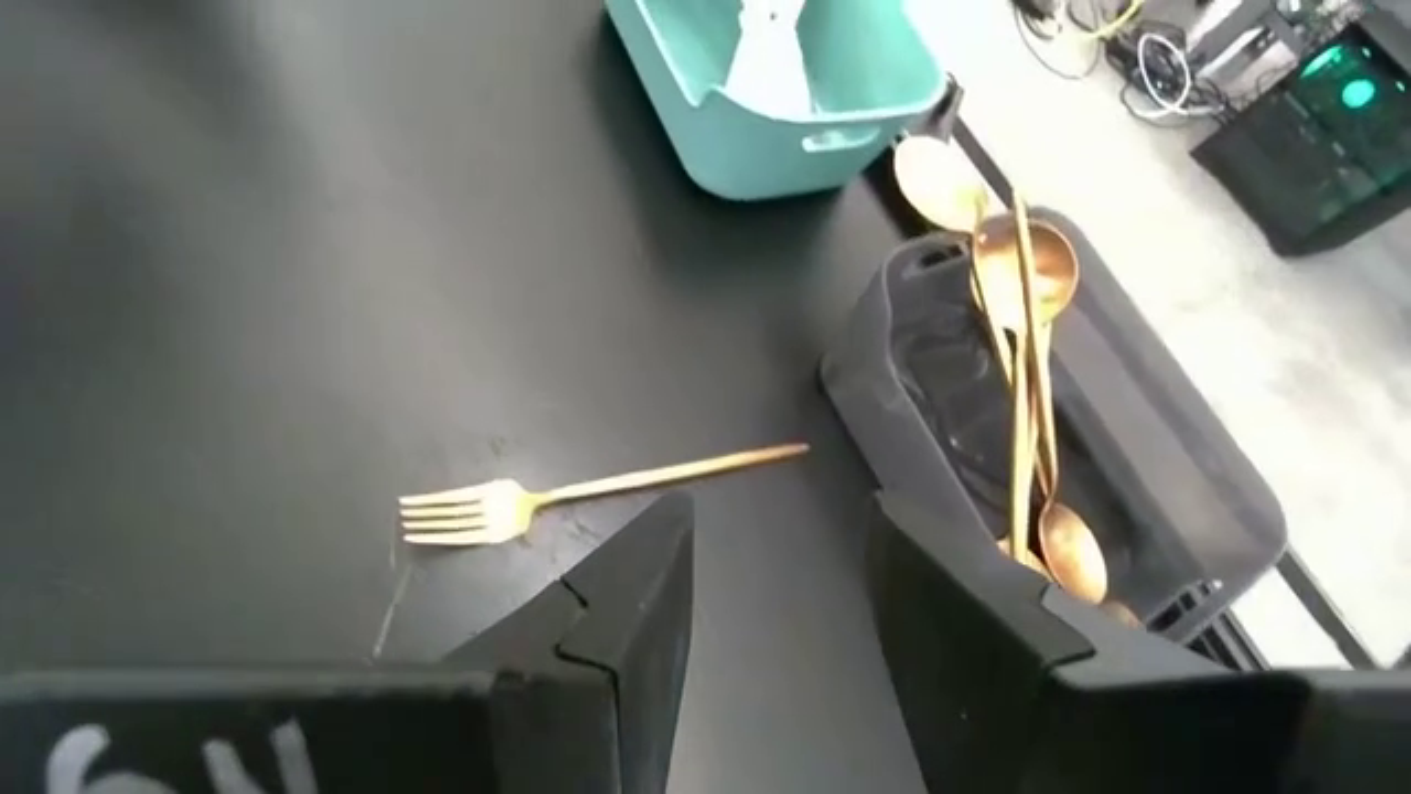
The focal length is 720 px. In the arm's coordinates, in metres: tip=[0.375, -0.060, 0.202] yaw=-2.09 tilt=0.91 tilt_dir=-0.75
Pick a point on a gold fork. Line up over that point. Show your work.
Gold fork: at (578, 486)
Spot straight below the gripper: (596, 689)
Error right in the image ≈ -0.015 m
Error up in the image ≈ 0.081 m
Image right, in the arm's axes = (cos(yaw), sin(yaw)) = (cos(-2.09), sin(-2.09)) = (-0.496, -0.868)
Image up, in the arm's axes = (-sin(yaw), cos(yaw)) = (0.868, -0.496)
Move = error right * image right + error up * image up = -0.015 * (-0.496, -0.868) + 0.081 * (0.868, -0.496) = (0.078, -0.027) m
Target = tip + move = (0.375, -0.060) + (0.078, -0.027) = (0.453, -0.087) m
Length of the move = sqrt(0.078^2 + (-0.027)^2) = 0.083 m
Lined up already (within 0.02 m)? 0.083 >= 0.02, so no
